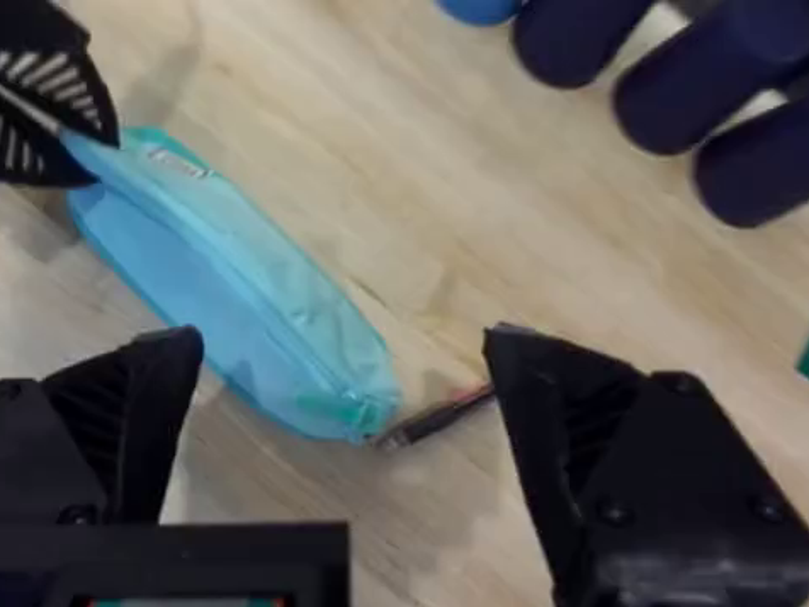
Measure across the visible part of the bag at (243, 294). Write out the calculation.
Real size ≈ 20.7 cm
Opposite edges: (82, 136), (382, 430)
Size in pixels = sqrt((382 - 82)^2 + (430 - 136)^2) = 420 px
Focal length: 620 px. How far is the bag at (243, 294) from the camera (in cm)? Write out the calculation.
Distance from the camera = focal length * real size / size in pixels = 620 * 20.7 / 420 = 30.6 cm
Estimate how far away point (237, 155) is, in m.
0.403
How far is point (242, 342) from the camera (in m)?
0.322
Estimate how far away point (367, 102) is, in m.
0.420
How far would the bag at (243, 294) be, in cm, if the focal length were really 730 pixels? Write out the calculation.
Distance from the camera = focal length * real size / size in pixels = 730 * 20.7 / 420 = 36.0 cm
